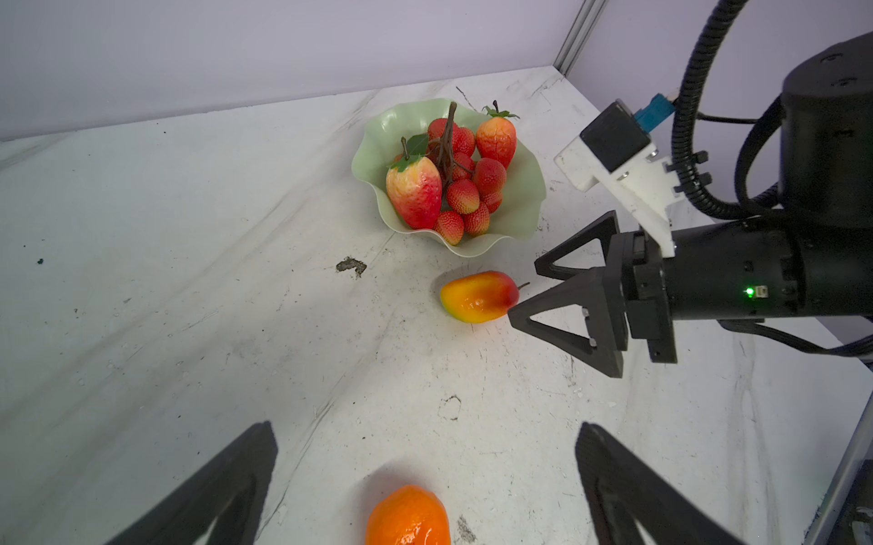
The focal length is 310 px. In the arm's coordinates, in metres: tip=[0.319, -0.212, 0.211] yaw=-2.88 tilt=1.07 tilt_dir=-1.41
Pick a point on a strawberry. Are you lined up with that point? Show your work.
Strawberry: pixel (495, 135)
Spot straight below the gripper: (384, 474)
Gap right in the picture ≈ 0.099 m
Gap up in the picture ≈ 0.312 m
Picture right, in the arm's axes = (cos(yaw), sin(yaw)) = (cos(-2.88), sin(-2.88)) = (-0.966, -0.259)
Picture up, in the arm's axes = (-sin(yaw), cos(yaw)) = (0.259, -0.966)
Move = gap right × picture right + gap up × picture up = 0.099 × (-0.966, -0.259) + 0.312 × (0.259, -0.966) = (-0.015, -0.327) m
Goal = tip + move = (0.319, -0.212) + (-0.015, -0.327) = (0.304, -0.539) m
Distance to move = √((-0.015)² + (-0.327)²) = 0.327 m
Lined up (within 0.02 m)? 0.327 ≥ 0.02, so no
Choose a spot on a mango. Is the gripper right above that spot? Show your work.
Mango: pixel (477, 298)
Spot straight below the gripper: (384, 474)
Gap right in the picture ≈ 0.078 m
Gap up in the picture ≈ 0.136 m
Picture right, in the arm's axes = (cos(yaw), sin(yaw)) = (cos(-2.88), sin(-2.88)) = (-0.966, -0.259)
Picture up, in the arm's axes = (-sin(yaw), cos(yaw)) = (0.259, -0.966)
Move = gap right × picture right + gap up × picture up = 0.078 × (-0.966, -0.259) + 0.136 × (0.259, -0.966) = (-0.040, -0.152) m
Goal = tip + move = (0.319, -0.212) + (-0.040, -0.152) = (0.279, -0.364) m
Distance to move = √((-0.040)² + (-0.152)²) = 0.157 m
Lined up (within 0.02 m)? 0.157 ≥ 0.02, so no
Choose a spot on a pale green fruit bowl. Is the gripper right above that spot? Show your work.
Pale green fruit bowl: pixel (407, 120)
Spot straight below the gripper: (384, 474)
Gap right in the picture ≈ -0.002 m
Gap up in the picture ≈ 0.359 m
Picture right, in the arm's axes = (cos(yaw), sin(yaw)) = (cos(-2.88), sin(-2.88)) = (-0.966, -0.259)
Picture up, in the arm's axes = (-sin(yaw), cos(yaw)) = (0.259, -0.966)
Move = gap right × picture right + gap up × picture up = -0.002 × (-0.966, -0.259) + 0.359 × (0.259, -0.966) = (0.095, -0.346) m
Goal = tip + move = (0.319, -0.212) + (0.095, -0.346) = (0.414, -0.558) m
Distance to move = √(0.095² + (-0.346)²) = 0.359 m
Lined up (within 0.02 m)? 0.359 ≥ 0.02, so no
